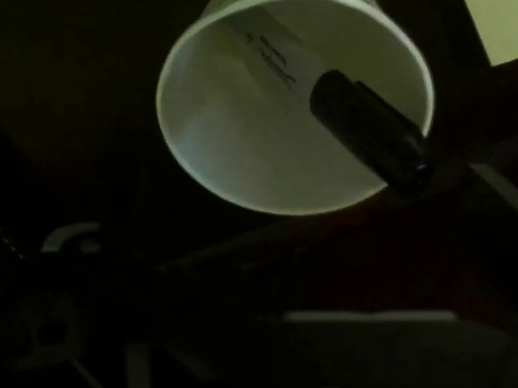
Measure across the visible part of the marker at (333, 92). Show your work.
Actual span ≈ 1.9 cm
Edges: (313, 117), (347, 76)
Span in the image = √((347 − 313)² + (117 − 76)²) = 53 px
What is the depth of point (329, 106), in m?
0.201
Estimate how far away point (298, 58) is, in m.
0.222
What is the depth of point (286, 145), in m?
0.229
